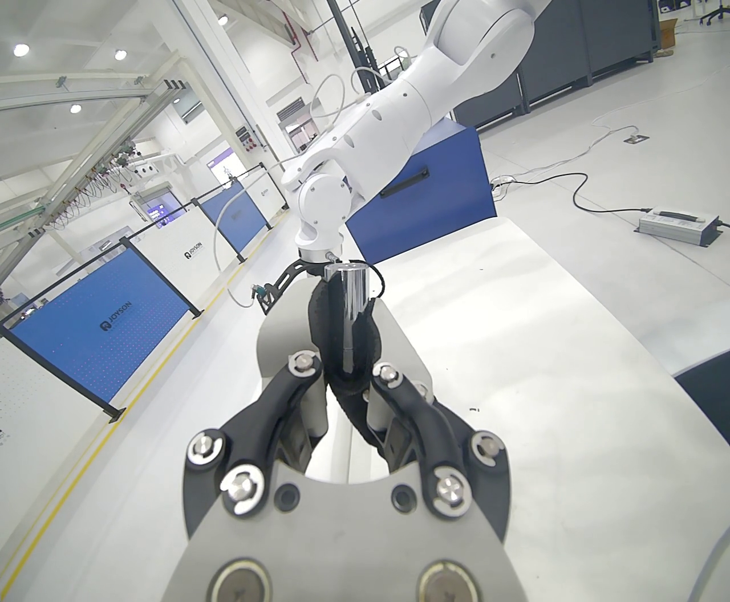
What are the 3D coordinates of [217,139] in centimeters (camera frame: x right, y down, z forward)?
(-271.3, -341.6, 543.7)

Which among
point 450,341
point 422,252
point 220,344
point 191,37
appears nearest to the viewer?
point 450,341

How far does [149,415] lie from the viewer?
2120 millimetres

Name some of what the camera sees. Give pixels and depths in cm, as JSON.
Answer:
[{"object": "lock", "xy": [348, 297], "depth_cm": 12.4}]

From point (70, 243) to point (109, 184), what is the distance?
146.9cm

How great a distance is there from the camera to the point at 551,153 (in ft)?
7.139

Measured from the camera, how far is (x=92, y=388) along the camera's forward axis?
7.504 feet

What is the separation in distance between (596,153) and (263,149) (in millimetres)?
5445

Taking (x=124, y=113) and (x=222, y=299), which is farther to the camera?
(x=124, y=113)

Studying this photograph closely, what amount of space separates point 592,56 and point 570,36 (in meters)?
0.368

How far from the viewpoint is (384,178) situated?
384mm

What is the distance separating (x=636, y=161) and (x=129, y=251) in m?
4.508

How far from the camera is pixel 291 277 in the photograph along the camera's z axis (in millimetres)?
434

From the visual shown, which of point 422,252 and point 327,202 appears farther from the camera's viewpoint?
point 422,252

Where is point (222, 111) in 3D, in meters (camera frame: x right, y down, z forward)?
(-2.382, -3.644, 4.926)

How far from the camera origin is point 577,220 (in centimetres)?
143.5

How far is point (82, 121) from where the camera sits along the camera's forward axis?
441.3cm

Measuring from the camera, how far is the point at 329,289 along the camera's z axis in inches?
4.98
